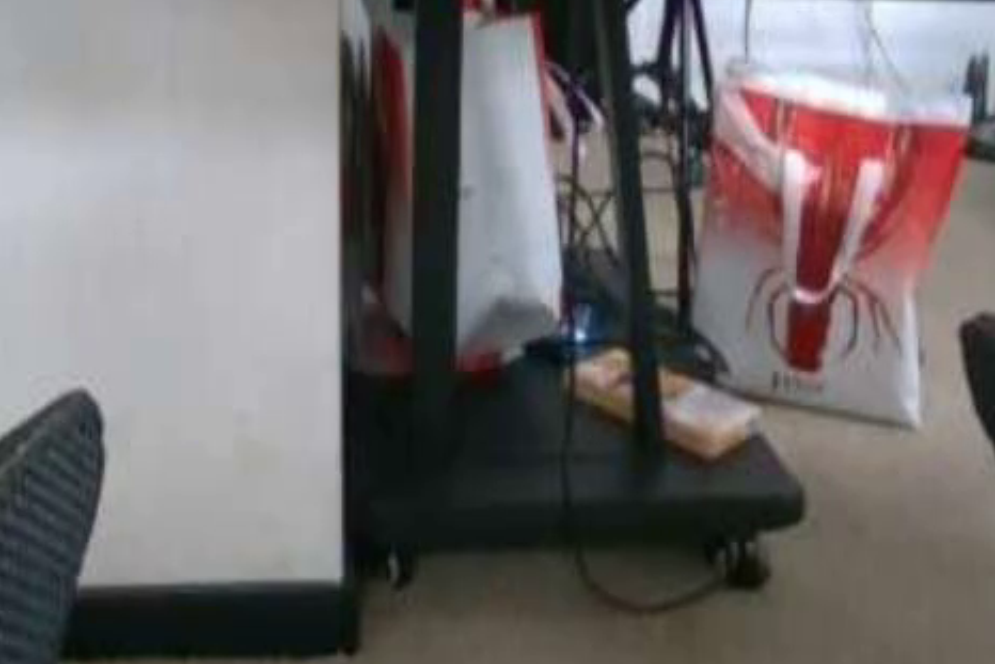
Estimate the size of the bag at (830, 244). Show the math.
True size: about 26.1 cm
Edge pixels: (703, 223), (926, 260)
Apparent size = sqrt((926 - 703)^2 + (260 - 223)^2) = 226 px
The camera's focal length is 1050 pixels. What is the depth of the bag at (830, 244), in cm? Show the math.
Depth = focal length * true size / apparent size = 1050 * 26.1 / 226 = 121.3 cm
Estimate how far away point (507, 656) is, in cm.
86.7
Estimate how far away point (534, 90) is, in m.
1.038
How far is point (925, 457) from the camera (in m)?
1.217
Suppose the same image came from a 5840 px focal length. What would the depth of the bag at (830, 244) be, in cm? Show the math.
Depth = focal length * true size / apparent size = 5840 * 26.1 / 226 = 674.4 cm
